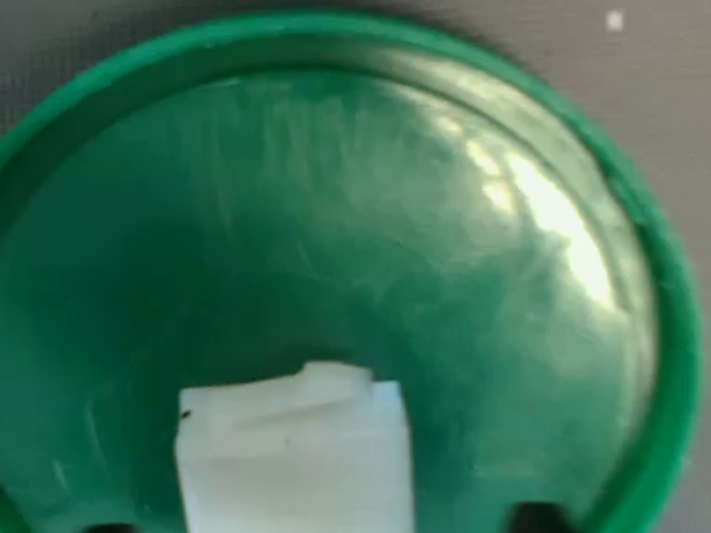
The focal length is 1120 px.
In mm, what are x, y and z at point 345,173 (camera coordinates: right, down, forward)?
(-1, -10, 120)

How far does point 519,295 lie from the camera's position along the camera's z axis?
0.417 feet

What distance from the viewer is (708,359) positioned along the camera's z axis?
13.5cm

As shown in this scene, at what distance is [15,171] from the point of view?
0.117 m

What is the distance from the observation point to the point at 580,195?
123mm

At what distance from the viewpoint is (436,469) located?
0.135 m

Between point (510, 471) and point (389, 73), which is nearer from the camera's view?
point (389, 73)

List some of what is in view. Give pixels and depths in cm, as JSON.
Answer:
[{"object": "green lid", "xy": [304, 198], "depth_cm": 12.1}, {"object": "white terminal", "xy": [300, 495], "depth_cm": 12.5}]

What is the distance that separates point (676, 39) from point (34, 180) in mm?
68

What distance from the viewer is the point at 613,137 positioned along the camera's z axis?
0.123 metres

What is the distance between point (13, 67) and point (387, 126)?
39 mm

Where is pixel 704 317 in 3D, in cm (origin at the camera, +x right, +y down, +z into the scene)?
(4.0, 0.6, 13.2)

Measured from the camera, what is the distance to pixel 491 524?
0.139 metres

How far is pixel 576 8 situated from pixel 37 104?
5.6 centimetres

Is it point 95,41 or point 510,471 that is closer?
point 95,41

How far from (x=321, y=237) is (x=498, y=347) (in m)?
0.024

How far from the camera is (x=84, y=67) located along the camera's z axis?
4.56 inches
